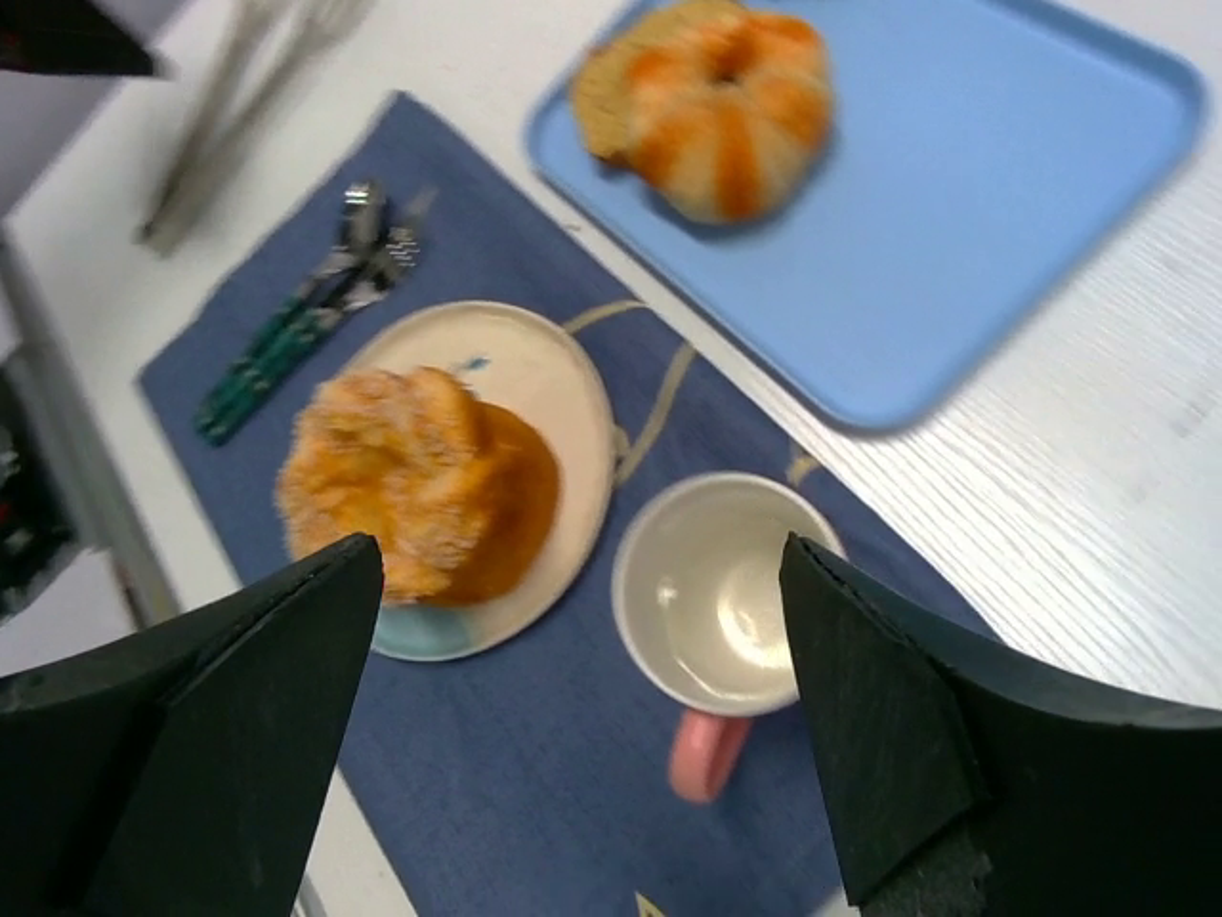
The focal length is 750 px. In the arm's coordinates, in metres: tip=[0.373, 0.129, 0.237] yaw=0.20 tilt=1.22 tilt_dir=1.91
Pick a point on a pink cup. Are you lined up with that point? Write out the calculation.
Pink cup: at (697, 562)
Going straight down, the gripper lands at: (740, 629)
Error right in the picture ≈ -0.012 m
Error up in the picture ≈ 0.025 m
Picture right, in the arm's axes = (cos(yaw), sin(yaw)) = (cos(0.20), sin(0.20)) = (0.980, 0.199)
Picture up, in the arm's axes = (-sin(yaw), cos(yaw)) = (-0.199, 0.980)
Move = error right × picture right + error up × picture up = -0.012 × (0.980, 0.199) + 0.025 × (-0.199, 0.980) = (-0.017, 0.022) m
Target = tip + move = (0.373, 0.129) + (-0.017, 0.022) = (0.356, 0.151) m
Length of the move = √((-0.017)² + 0.022²) = 0.028 m
Lined up (within 0.02 m)? 0.028 ≥ 0.02, so no
